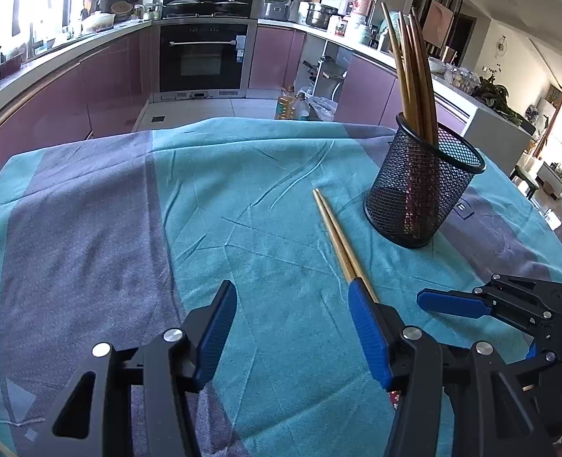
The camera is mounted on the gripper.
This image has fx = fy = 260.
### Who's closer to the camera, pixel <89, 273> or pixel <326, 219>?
pixel <89, 273>

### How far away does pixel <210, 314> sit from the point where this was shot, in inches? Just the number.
3.5

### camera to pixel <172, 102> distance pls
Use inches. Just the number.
74.9

